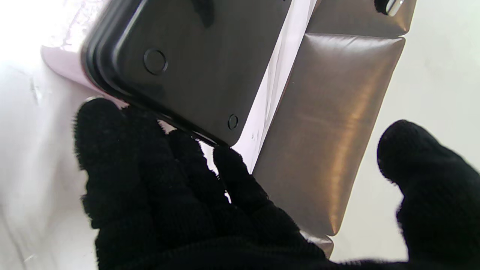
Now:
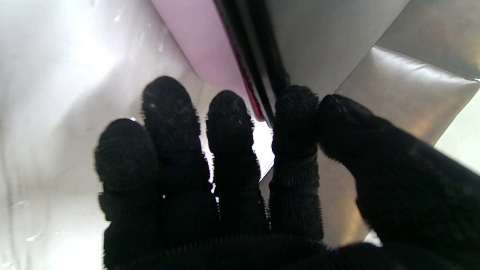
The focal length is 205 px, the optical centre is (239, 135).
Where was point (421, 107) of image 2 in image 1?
[362, 74]
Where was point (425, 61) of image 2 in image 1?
[355, 34]
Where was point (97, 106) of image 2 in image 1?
[65, 169]
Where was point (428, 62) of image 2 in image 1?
[357, 34]
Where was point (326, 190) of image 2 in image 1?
[304, 173]
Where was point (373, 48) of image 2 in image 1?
[309, 36]
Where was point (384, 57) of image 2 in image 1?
[320, 41]
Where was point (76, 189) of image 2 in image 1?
[70, 235]
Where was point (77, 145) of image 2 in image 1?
[59, 202]
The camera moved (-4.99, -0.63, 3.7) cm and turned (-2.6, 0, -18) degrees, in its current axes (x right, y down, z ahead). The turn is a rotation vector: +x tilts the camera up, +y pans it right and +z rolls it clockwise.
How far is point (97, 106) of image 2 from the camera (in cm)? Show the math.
Same point in image 1: (65, 169)
Lens distortion: small
Without the rotation = (65, 169) rotated by (2.6, 0, 18) degrees = (65, 104)
Parallax in x = 65 - 97 = -32 px
Pixels from centre = 65 - 239 = -174 px
Depth = (focal length × move right - pixels from centre × move ahead) / parallax = (205 × (-4.99) - (-174) × 3.7) / (-32) = (-1022.95 - (-643.8)) / (-32) = -379.15 / (-32) = 11.8 cm
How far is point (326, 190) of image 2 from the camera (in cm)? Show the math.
Same point in image 1: (304, 173)
Lens distortion: small
Without the rotation = (304, 173) rotated by (2.6, 0, 18) degrees = (290, 182)
Parallax in x = 290 - 326 = -36 px
Pixels from centre = 290 - 239 = 51 px
Depth = (focal length × move right - pixels from centre × move ahead) / parallax = (205 × (-4.99) - 51 × 3.7) / (-36) = (-1022.95 - 188.7) / (-36) = -1211.65 / (-36) = 33.7 cm
